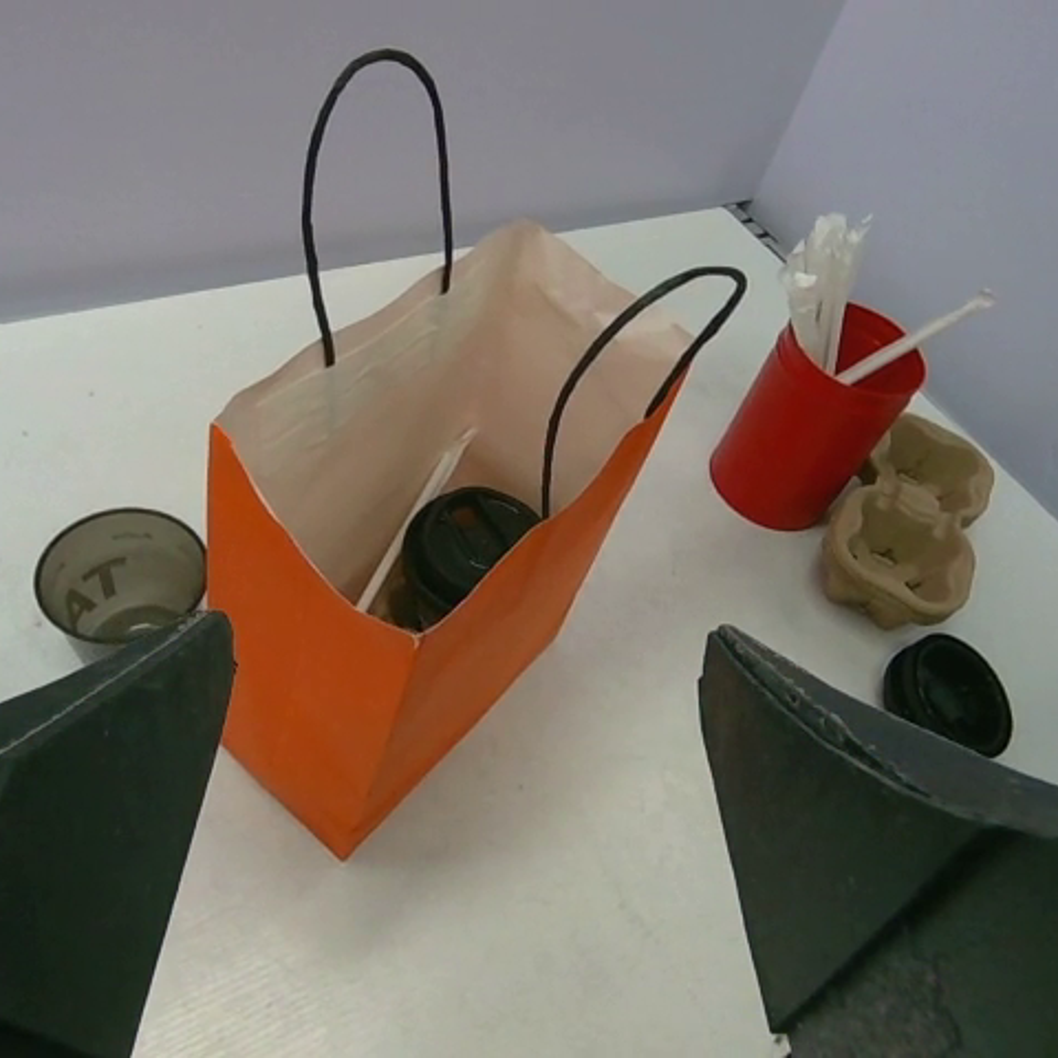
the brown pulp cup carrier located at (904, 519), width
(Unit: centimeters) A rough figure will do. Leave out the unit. 11
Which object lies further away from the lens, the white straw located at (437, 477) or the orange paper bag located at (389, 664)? white straw
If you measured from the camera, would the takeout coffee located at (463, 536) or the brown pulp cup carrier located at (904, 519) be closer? takeout coffee
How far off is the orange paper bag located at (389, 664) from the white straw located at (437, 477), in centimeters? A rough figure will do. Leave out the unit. 23
